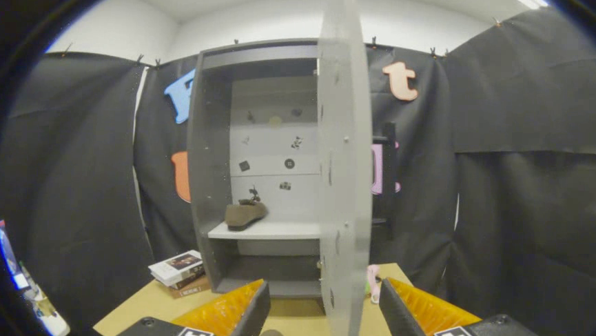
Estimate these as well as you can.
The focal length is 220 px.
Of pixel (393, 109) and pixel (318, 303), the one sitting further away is pixel (393, 109).
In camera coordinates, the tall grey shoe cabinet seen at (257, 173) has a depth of 0.817 m.
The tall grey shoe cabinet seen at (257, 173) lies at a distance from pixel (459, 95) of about 1.120 m.
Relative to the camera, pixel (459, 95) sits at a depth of 0.904 m.
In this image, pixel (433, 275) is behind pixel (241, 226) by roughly 0.275 m.
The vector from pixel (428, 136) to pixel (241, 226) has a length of 1.003 m.
